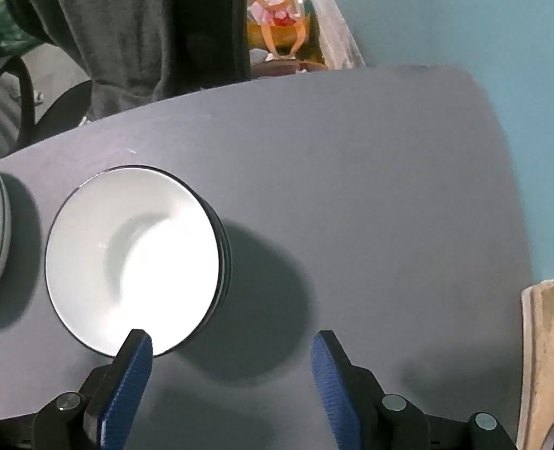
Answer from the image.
**Please tell me the depth of point (x=237, y=37) as seen from the camera. Measure in inches.**
10.3

**Give me the direct distance from point (x=407, y=263) to point (x=316, y=260). Measure in inches.**
2.9

**Point to the table, then give the depth in inches.**
(x=355, y=208), 10.1 inches

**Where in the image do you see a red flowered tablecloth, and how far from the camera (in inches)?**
not in frame

